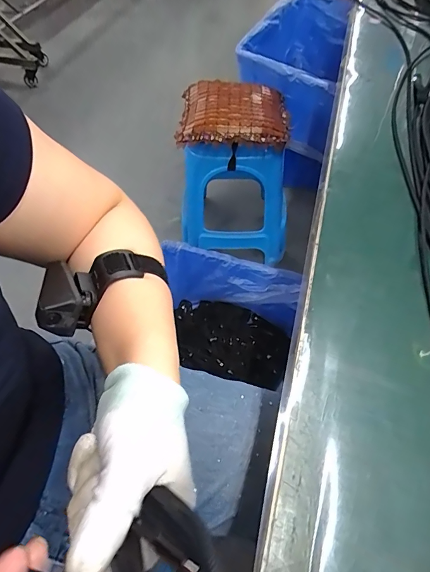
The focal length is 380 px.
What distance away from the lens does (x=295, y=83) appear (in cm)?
106.0

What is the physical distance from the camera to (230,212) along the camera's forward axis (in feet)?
5.005

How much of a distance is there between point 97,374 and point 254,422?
0.678 ft

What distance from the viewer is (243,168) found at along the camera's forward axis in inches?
39.98

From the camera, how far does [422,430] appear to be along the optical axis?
0.280m

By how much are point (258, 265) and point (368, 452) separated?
758mm

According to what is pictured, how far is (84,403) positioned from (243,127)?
30.28 inches

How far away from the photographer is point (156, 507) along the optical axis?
188 mm

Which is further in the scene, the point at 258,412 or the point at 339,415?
the point at 258,412

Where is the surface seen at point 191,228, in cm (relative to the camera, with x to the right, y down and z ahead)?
(-7.5, -18.6, 121.7)

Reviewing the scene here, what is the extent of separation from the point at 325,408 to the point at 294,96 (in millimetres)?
1060

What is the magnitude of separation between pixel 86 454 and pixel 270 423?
0.987 feet

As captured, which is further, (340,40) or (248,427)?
(340,40)

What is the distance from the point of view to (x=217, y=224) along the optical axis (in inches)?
58.25

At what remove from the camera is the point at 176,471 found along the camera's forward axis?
0.654 feet

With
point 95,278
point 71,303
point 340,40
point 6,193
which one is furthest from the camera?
point 340,40

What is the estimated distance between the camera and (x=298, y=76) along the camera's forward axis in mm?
1032

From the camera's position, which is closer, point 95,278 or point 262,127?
point 95,278

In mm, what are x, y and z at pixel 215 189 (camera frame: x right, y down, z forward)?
(1, -387, 1496)

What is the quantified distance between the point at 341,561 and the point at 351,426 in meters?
0.085

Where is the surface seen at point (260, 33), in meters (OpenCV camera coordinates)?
(0.133, -0.744, 1.105)

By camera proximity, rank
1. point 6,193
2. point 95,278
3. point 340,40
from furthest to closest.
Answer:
point 340,40 → point 95,278 → point 6,193

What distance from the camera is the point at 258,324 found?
3.898ft
